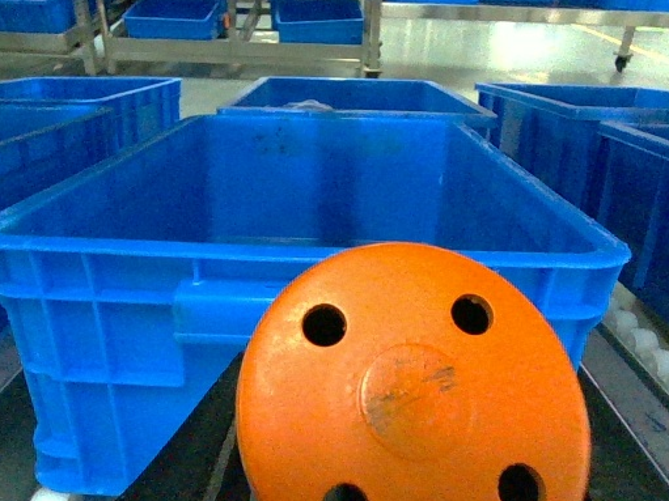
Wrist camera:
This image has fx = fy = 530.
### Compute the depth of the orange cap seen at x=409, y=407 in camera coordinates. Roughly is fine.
Roughly 6 centimeters.

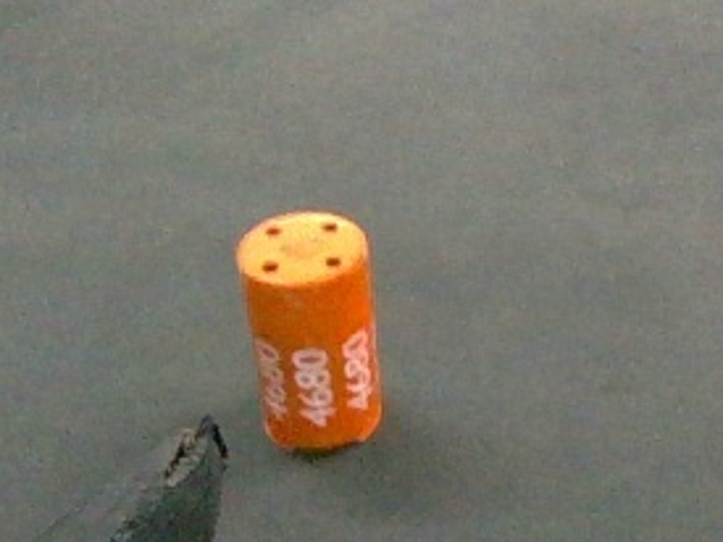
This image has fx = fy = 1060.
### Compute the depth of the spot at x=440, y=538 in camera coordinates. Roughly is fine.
Roughly 37 centimeters.

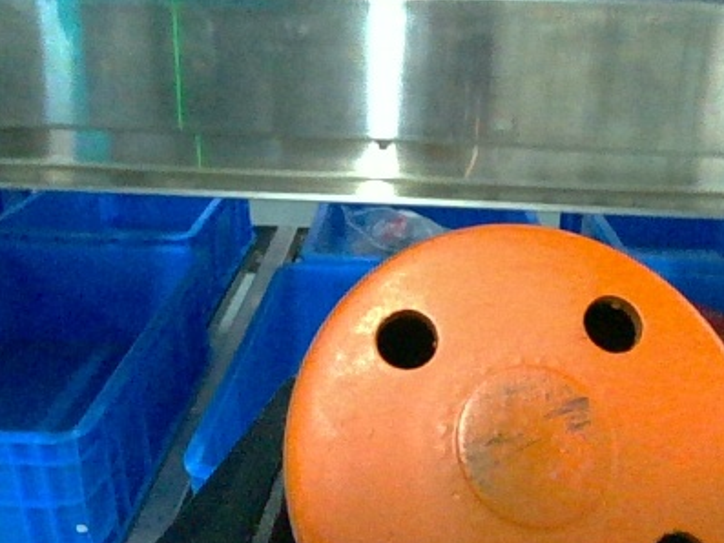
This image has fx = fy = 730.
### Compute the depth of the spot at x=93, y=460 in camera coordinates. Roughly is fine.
Roughly 68 centimeters.

